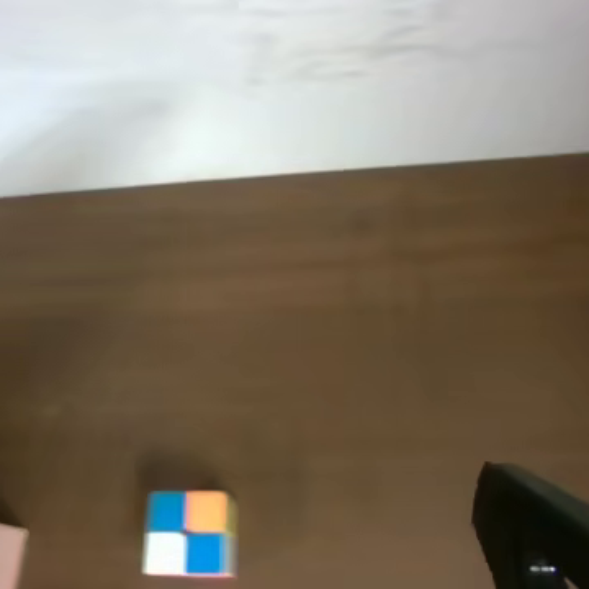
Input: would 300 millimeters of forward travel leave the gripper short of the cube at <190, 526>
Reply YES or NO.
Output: NO
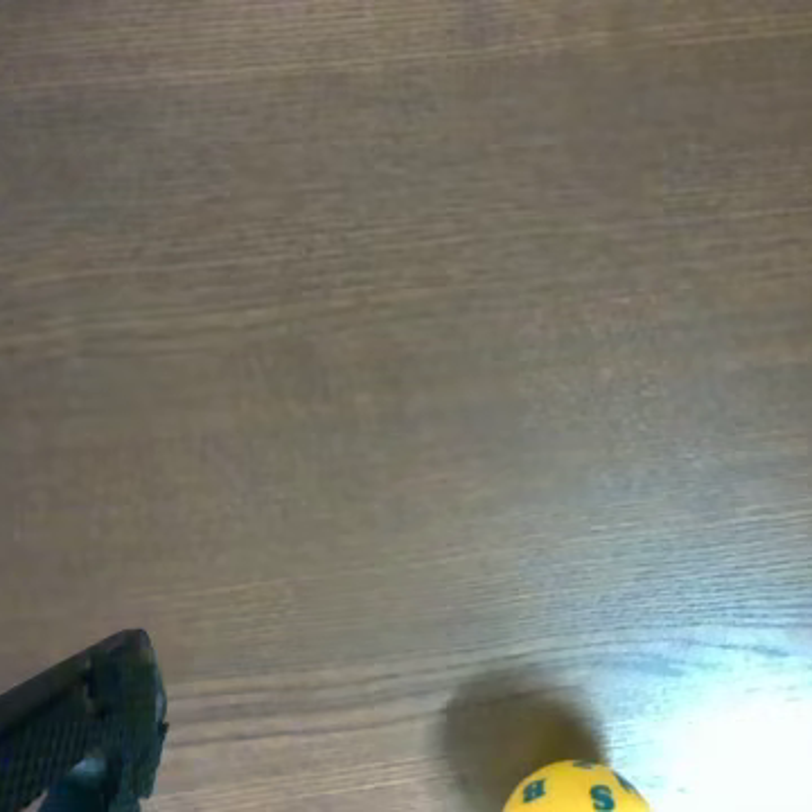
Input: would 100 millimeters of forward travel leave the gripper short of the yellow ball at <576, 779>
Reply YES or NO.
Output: YES
